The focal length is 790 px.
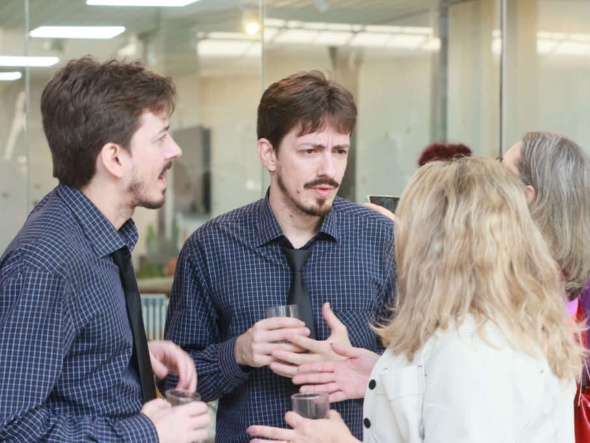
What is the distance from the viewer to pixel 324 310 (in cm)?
215

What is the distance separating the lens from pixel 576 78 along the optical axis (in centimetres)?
631

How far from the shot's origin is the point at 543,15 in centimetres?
634

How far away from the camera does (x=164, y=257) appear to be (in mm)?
6308

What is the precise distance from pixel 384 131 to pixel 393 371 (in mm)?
4848

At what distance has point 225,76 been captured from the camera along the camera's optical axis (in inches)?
246

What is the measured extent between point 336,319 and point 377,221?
50 centimetres

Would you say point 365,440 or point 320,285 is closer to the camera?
point 365,440

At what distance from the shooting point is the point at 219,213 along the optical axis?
6.29 meters

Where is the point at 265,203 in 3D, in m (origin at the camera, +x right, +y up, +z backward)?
(-0.09, 0.06, -2.51)

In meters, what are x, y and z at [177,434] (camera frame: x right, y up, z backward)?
(-0.25, -0.45, -1.67)

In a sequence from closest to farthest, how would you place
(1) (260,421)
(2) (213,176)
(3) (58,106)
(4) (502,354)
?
(4) (502,354)
(3) (58,106)
(1) (260,421)
(2) (213,176)

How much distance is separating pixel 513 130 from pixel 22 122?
380 centimetres

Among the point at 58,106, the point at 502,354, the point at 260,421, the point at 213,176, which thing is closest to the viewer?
the point at 502,354

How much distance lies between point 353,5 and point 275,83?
12.9 ft

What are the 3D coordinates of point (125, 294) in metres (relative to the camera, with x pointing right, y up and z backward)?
(-0.41, -0.18, -1.91)

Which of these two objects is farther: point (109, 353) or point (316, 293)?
point (316, 293)

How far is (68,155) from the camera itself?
1.82 m

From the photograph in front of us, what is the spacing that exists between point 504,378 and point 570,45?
545cm

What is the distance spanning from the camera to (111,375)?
1.73 m

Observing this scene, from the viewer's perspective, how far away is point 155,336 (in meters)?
5.86

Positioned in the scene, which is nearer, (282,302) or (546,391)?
(546,391)

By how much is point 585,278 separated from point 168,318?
132 centimetres
